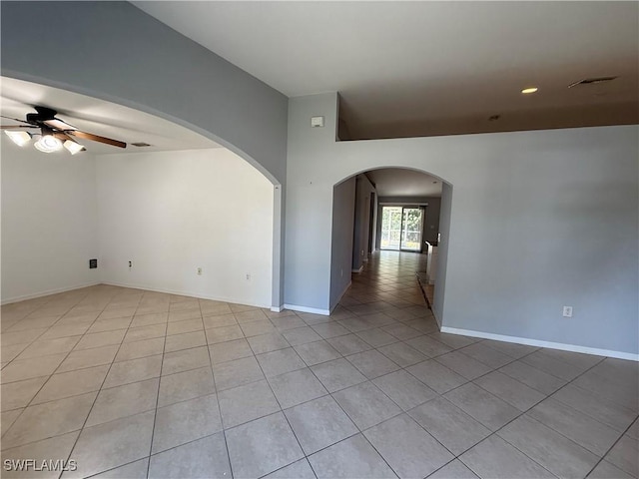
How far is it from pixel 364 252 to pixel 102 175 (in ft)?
22.5

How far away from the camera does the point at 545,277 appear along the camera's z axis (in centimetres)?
304

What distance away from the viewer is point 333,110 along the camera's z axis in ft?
11.4

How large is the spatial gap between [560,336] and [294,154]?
13.2 ft

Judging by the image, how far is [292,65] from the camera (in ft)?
9.12

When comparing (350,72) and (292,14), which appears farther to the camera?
(350,72)

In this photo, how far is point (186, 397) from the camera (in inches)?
82.0

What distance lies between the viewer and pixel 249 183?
160 inches

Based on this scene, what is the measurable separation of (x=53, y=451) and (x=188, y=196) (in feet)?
11.9

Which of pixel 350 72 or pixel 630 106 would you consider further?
pixel 630 106

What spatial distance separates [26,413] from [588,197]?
17.8 feet

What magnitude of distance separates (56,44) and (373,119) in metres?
3.98

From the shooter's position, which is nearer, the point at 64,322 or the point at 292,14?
the point at 292,14

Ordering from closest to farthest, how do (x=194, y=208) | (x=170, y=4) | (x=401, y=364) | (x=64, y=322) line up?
(x=170, y=4) < (x=401, y=364) < (x=64, y=322) < (x=194, y=208)

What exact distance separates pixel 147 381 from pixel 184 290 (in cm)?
258

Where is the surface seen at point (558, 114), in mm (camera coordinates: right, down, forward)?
(3559, -1865, 3877)

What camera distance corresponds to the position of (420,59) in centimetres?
259

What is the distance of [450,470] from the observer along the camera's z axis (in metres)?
1.52

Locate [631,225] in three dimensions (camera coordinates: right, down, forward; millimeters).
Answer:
(3334, -155, 2783)

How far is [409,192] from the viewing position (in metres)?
10.7

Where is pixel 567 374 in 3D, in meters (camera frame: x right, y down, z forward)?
(2.42, 1.32, 2.54)

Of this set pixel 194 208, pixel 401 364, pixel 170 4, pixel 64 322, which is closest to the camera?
pixel 170 4

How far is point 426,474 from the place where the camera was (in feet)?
4.89
